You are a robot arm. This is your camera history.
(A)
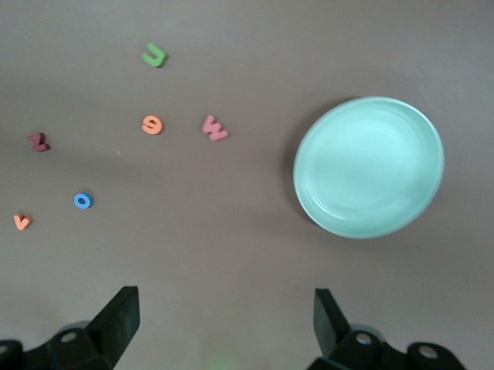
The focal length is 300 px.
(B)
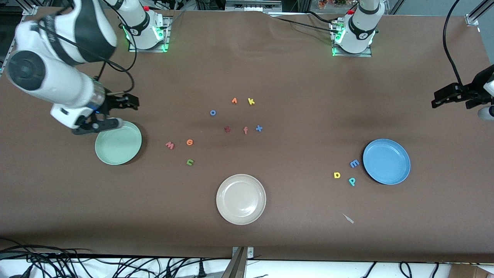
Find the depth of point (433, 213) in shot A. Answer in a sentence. It's about 446mm away.
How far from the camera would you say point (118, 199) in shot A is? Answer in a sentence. It's roughly 459mm from the lens.
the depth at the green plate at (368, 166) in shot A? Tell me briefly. Looks like 422mm.
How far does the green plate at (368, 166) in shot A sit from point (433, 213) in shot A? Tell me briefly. Best guess: 132mm.
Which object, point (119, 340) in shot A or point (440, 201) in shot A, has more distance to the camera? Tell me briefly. Point (440, 201) in shot A, I'd say.
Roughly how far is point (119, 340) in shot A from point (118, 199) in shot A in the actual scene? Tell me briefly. Best guess: 365mm.
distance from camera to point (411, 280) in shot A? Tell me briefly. 487mm, roughly.
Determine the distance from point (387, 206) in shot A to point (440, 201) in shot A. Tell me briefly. Roughly 80mm in a straight line.
